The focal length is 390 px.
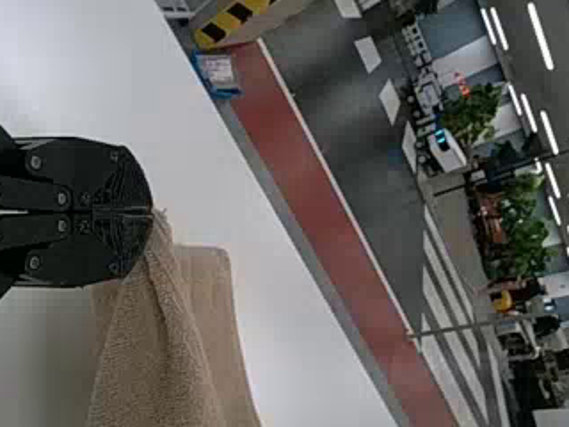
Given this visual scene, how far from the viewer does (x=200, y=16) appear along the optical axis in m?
2.013

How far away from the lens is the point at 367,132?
476.2 centimetres

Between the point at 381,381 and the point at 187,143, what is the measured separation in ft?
8.872

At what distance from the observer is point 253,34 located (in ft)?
8.257

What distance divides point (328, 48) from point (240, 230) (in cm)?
452.4

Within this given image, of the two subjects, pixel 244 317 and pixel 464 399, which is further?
pixel 464 399

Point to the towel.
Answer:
(157, 354)

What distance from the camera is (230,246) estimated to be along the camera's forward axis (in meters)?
0.468

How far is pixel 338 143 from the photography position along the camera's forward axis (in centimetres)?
367.1

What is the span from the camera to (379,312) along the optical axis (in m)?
3.093

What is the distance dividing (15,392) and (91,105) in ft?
0.819

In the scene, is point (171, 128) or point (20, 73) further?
point (171, 128)

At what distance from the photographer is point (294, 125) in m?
2.894

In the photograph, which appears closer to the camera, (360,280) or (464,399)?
(360,280)

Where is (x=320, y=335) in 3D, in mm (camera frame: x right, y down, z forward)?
(54, 182, 576)

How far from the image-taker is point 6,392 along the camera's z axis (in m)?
0.234

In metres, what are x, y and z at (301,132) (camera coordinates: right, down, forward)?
(0.129, -0.622, 2.960)

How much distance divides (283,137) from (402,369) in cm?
209.3
